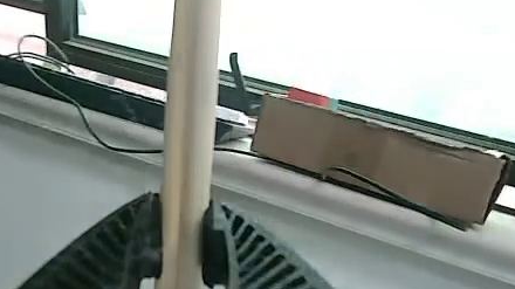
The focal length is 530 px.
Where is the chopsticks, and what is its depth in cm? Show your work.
Location: (192, 39)
Endpoints: (165, 107), (215, 111)
Size in the image = sqrt((215 - 165)^2 + (111 - 107)^2) = 50 px
Actual size ≈ 1.2 cm
Depth = focal length * actual size / size in the image = 530 * 1.2 / 50 = 12.7 cm
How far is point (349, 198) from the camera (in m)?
0.386
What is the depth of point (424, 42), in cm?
69.8
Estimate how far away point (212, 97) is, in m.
0.130
